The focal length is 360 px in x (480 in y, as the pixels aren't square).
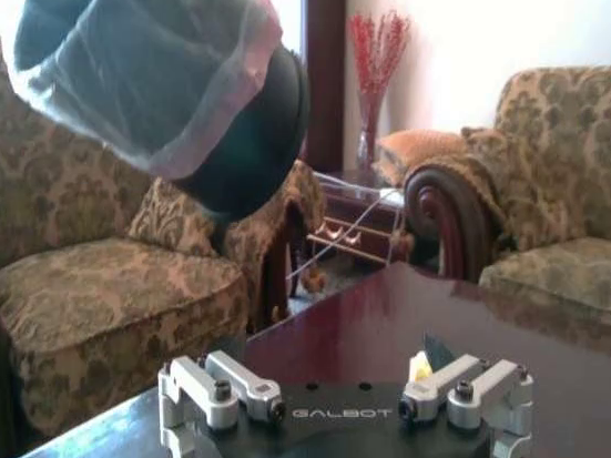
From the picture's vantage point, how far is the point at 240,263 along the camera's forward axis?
113.0cm

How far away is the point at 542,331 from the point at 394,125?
1.864m

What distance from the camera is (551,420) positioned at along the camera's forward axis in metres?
0.434

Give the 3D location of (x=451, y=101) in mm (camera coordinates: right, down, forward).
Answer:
(859, -560, 2084)

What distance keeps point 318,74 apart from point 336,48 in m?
0.231

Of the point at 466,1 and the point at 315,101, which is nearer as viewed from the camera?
the point at 466,1

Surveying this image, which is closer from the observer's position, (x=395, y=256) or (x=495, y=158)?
(x=495, y=158)

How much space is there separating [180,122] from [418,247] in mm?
1184

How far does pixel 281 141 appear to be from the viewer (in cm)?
45.4

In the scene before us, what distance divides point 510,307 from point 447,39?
5.604ft

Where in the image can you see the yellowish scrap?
[420, 367]

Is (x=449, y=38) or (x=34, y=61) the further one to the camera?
(x=449, y=38)

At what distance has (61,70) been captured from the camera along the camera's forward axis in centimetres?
29.7

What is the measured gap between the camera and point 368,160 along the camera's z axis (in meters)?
2.292

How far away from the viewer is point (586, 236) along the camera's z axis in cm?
135.9

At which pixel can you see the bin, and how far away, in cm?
(174, 74), 32.4 cm

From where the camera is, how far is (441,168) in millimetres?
1259

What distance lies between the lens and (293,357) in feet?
1.787

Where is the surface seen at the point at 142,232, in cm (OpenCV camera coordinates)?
(-55.5, 0.8, 123.6)
